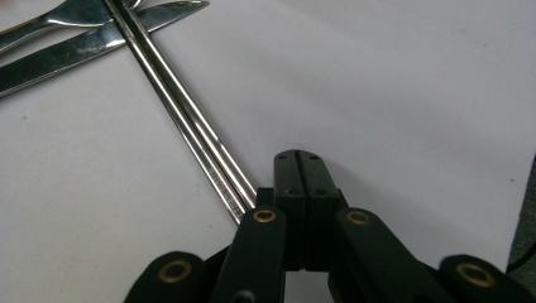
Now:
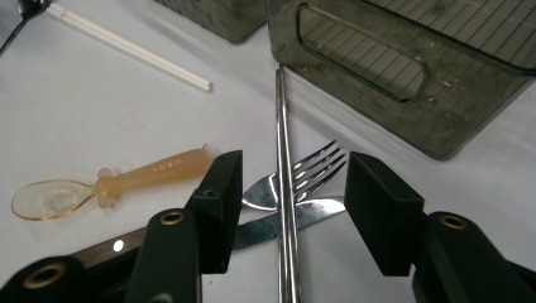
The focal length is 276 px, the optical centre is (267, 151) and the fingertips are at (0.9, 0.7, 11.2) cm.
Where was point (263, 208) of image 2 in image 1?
[84, 26]
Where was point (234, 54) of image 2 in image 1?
out of view
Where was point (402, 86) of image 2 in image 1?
out of view
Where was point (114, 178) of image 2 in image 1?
out of view
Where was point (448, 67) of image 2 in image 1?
out of view
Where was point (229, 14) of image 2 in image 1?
out of view
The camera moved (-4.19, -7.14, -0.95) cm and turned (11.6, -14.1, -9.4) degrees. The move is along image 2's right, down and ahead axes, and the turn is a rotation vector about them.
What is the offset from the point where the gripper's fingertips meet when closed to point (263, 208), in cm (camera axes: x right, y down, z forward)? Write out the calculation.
Match in image 1: (84, 26)
Lens distortion: small
Without the rotation = (84, 26) rotated by (-11.6, 14.1, 9.4) degrees = (192, 80)
Parallax in y = 80 − 208 = -128 px
Pixels from centre = 80 − 151 = -71 px
Depth = (focal length × move down − pixels from centre × move ahead) / parallax = (276 × (-7.14) − (-71) × (-0.95)) / (-128) = (-1970.64 − 67.45) / (-128) = -2038.09 / (-128) = 15.9 cm
Right of the camera = (x − centre x) × depth / focal length = (263 − 267) × 15.9 / 276 = -0.2 cm
Down from the camera = (y − centre y) × depth / focal length = (208 − 151) × 15.9 / 276 = 3.3 cm
From the fingertips = (right, down, depth) − fingertips = (-0.2, 3.3, 15.9) − (0.9, 0.7, 11.2) = (-1.1, 2.6, 4.7) cm
Between the fingers? no
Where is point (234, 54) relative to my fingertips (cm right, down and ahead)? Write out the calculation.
Match in image 1: out of view, so can't triangulate
Estimated depth ≈ 23.4 cm
Right of the camera = (x − centre x) × depth / focal length = (234 − 267) × 23.4 / 276 = -2.8 cm
Down from the camera = (y − centre y) × depth / focal length = (54 − 151) × 23.4 / 276 = -8.2 cm
From the fingertips = (right, down, depth) − fingertips = (-2.8, -8.2, 23.4) − (0.9, 0.7, 11.2) = (-3.7, -8.9, 12.2) cm
Between the fingers? no
